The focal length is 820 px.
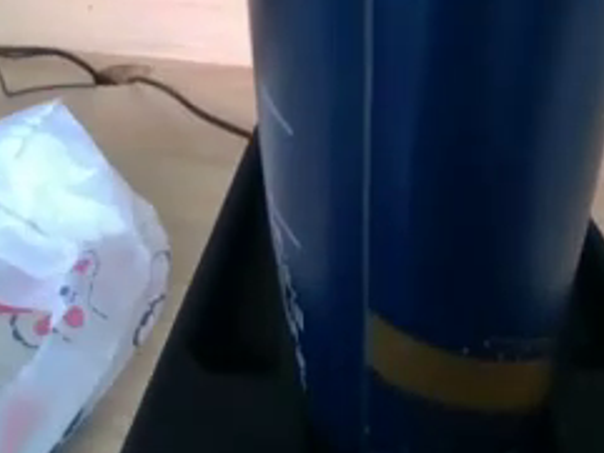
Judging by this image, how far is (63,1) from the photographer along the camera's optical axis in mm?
726

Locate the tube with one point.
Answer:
(447,56)

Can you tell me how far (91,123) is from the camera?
0.607 m

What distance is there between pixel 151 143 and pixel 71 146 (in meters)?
0.129

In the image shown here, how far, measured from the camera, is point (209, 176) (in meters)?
0.541

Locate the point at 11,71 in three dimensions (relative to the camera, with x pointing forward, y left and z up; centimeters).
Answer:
(69.1, 24.6, 13.2)

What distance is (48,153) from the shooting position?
17.92 inches

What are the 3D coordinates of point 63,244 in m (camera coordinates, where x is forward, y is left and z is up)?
(0.453, 0.129, -0.009)

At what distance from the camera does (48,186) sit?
458mm

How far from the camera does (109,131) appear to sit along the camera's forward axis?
23.66 inches

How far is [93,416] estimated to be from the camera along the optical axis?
1.195 feet

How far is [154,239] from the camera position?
1.441ft
